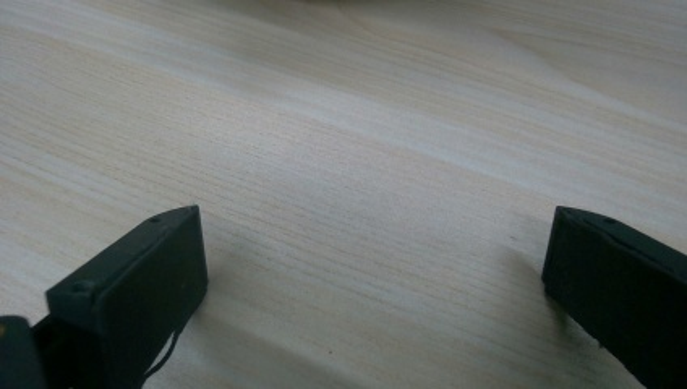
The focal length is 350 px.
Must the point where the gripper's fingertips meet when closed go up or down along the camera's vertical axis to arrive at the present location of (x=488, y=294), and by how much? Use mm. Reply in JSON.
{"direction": "down", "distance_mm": 21}

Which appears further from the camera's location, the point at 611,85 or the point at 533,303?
the point at 611,85

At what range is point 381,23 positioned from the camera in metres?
0.146

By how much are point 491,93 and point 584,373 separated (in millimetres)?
92

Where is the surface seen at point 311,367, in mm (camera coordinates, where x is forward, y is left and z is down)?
(87, 8, 43)

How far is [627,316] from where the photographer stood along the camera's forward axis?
65mm

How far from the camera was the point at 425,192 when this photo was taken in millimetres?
110

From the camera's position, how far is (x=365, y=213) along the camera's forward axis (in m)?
0.106

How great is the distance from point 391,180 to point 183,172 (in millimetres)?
66

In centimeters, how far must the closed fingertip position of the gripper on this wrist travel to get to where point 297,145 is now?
3.4

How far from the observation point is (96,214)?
4.16 inches

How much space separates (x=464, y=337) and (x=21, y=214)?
0.436 ft

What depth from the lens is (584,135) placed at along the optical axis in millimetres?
120

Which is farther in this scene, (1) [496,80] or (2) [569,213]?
(1) [496,80]

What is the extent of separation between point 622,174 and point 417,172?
0.220ft

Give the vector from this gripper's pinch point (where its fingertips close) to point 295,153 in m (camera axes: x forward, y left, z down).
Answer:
(0.004, 0.024, -0.020)

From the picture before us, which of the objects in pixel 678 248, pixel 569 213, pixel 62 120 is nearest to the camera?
pixel 569 213

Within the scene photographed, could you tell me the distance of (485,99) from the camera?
5.00 inches

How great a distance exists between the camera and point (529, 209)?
10.7 cm

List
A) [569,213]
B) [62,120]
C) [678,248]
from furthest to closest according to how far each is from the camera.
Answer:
[62,120] → [678,248] → [569,213]

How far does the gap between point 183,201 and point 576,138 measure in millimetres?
131

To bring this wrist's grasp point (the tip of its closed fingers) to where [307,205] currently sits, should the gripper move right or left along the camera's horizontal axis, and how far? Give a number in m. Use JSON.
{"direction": "left", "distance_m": 0.020}

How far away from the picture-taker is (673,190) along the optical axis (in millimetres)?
110

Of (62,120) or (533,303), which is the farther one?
(62,120)

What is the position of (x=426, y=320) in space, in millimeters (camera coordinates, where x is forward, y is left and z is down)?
(92, -22, 33)

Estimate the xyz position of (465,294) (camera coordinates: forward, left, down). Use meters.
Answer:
(0.095, -0.033, 0.027)
